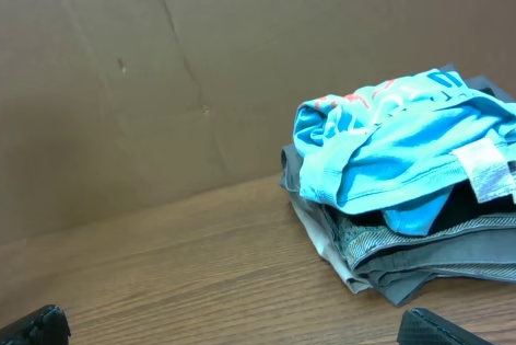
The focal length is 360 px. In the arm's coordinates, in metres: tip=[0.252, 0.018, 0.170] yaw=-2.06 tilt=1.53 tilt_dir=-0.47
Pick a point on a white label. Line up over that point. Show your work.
White label: pixel (488, 169)
Where the gripper would land: below the picture
Offset right in the picture ≈ 0.171 m
Offset up in the picture ≈ 0.175 m
Picture right, in the arm's axes = (cos(yaw), sin(yaw)) = (cos(-2.06), sin(-2.06)) = (-0.470, -0.883)
Picture up, in the arm's axes = (-sin(yaw), cos(yaw)) = (0.883, -0.470)
Move = offset right × picture right + offset up × picture up = 0.171 × (-0.470, -0.883) + 0.175 × (0.883, -0.470) = (0.074, -0.233) m
New position = tip + move = (0.252, 0.018) + (0.074, -0.233) = (0.326, -0.215) m
Length of the move = √(0.074² + (-0.233)²) = 0.244 m
Lined up before moving (within 0.02 m)? 0.244 ≥ 0.02, so no
